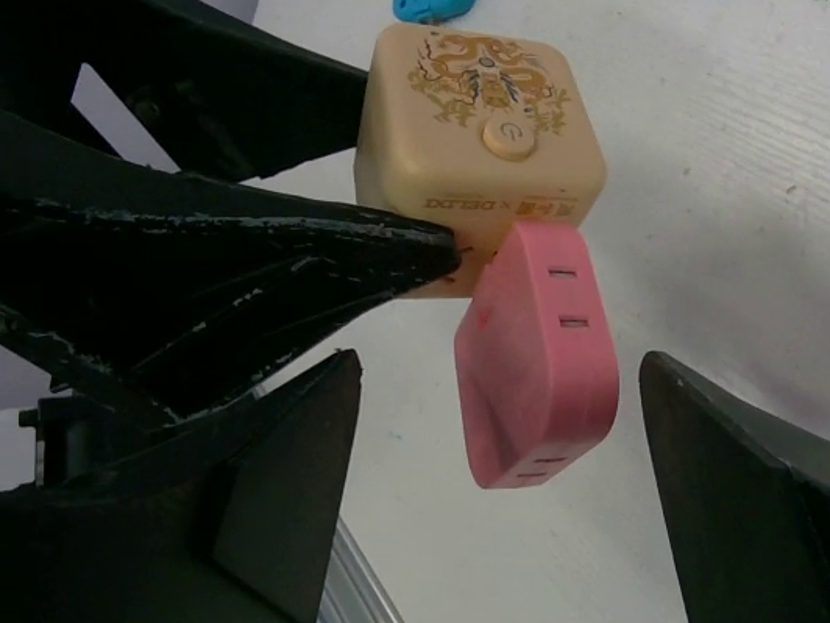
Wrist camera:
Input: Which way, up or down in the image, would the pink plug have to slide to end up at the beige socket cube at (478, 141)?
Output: up
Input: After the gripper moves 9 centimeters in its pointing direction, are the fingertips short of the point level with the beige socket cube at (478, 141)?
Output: no
